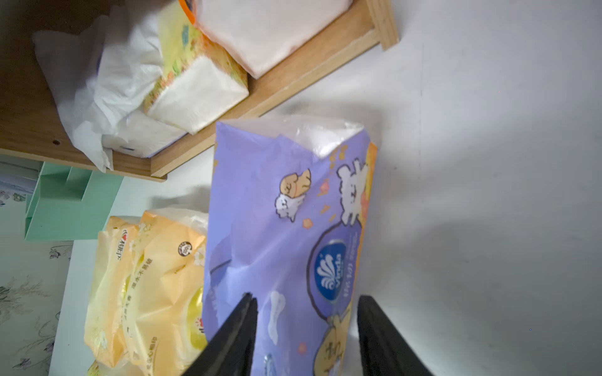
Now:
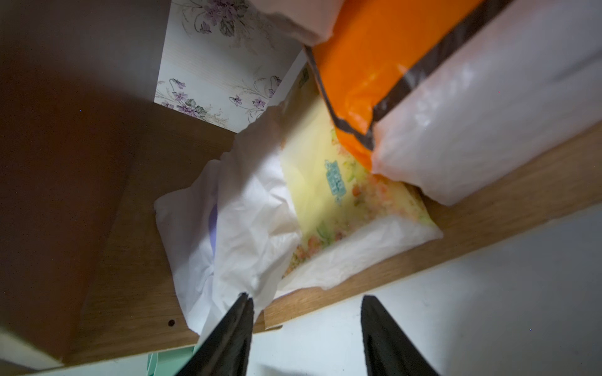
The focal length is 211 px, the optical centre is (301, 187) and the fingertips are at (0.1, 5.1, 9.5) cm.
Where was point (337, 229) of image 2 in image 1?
[181, 65]
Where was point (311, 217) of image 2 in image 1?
[170, 59]
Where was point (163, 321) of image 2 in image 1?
[47, 139]
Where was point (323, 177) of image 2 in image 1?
[180, 34]
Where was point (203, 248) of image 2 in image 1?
[89, 85]
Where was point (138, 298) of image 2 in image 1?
[17, 112]
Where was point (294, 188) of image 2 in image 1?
[163, 40]
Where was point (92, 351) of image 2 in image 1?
out of view
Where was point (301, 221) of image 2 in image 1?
[165, 62]
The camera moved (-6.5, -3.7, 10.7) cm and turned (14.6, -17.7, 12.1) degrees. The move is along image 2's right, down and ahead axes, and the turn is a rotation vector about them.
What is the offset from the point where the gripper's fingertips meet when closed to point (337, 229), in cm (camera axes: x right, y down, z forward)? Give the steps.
In image 1: (181, 65)
Lens distortion: small
With the camera's turn undone = (181, 65) rotated by (-14.6, 17.7, -12.1) degrees = (250, 154)
Parallax in x = 250 - 337 = -87 px
Pixels from centre = 250 - 301 = -51 px
Depth = (focal length * move right - pixels from centre * move ahead) / parallax = (211 * (-6.5) - (-51) * 10.7) / (-87) = (-1371.5 - (-545.7)) / (-87) = -825.8 / (-87) = 9.5 cm
Right of the camera = (x - centre x) * depth / focal length = (337 - 301) * 9.5 / 211 = 1.6 cm
Down from the camera = (y - centre y) * depth / focal length = (229 - 187) * 9.5 / 211 = 1.9 cm
Offset = (right, down, depth) - fingertips = (1.6, 1.9, 9.5) - (0.1, 5.1, 9.5) = (1.5, -3.2, 0.0) cm
Between the fingers? no
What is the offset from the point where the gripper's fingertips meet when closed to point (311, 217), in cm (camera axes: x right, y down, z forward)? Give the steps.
In image 1: (170, 59)
Lens distortion: small
With the camera's turn undone = (170, 59) rotated by (-14.6, 17.7, -12.1) degrees = (242, 152)
Parallax in x = 242 - 311 = -69 px
Pixels from centre = 242 - 301 = -59 px
Depth = (focal length * move right - pixels from centre * move ahead) / parallax = (211 * (-6.5) - (-59) * 10.7) / (-69) = (-1371.5 - (-631.3)) / (-69) = -740.2 / (-69) = 10.7 cm
Right of the camera = (x - centre x) * depth / focal length = (311 - 301) * 10.7 / 211 = 0.5 cm
Down from the camera = (y - centre y) * depth / focal length = (217 - 187) * 10.7 / 211 = 1.5 cm
Offset = (right, down, depth) - fingertips = (0.5, 1.5, 10.7) - (0.1, 5.1, 9.5) = (0.4, -3.6, 1.2) cm
Between the fingers? no
